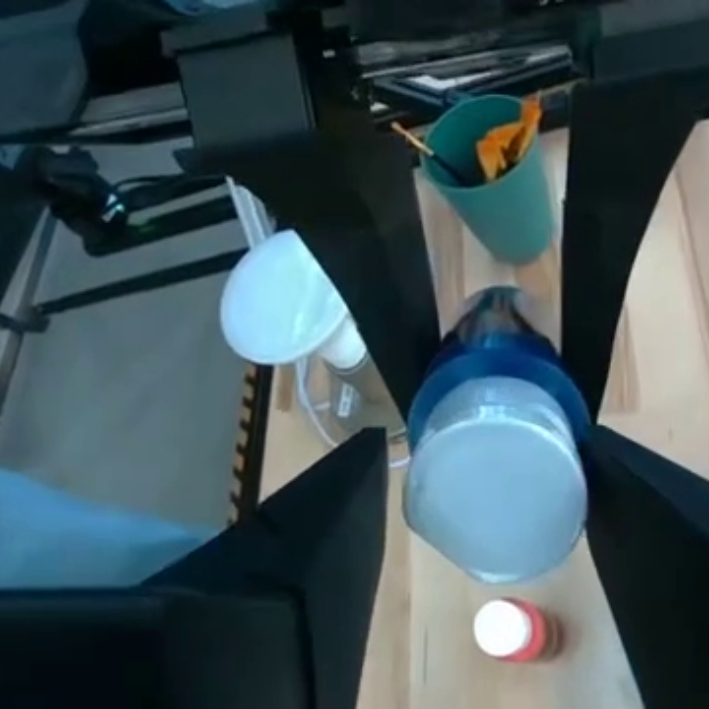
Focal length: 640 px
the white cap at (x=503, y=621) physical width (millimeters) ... 30
